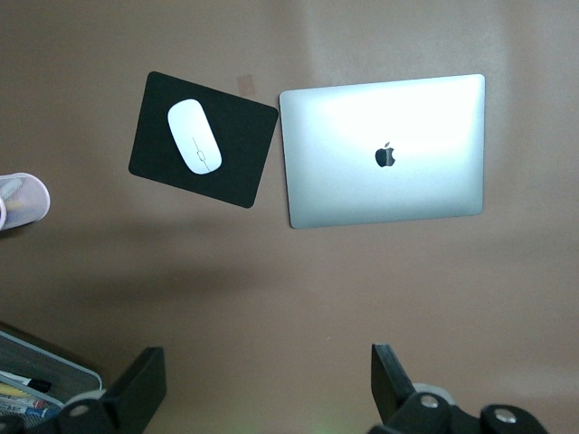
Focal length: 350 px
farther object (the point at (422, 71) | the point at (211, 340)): The point at (211, 340).
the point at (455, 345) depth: 602 millimetres.
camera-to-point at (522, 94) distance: 518 millimetres.
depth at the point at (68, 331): 615 millimetres.
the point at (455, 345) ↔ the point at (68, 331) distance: 679 millimetres.
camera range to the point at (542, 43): 504 millimetres.
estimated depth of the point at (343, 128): 529 millimetres.
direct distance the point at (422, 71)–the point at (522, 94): 154 millimetres.
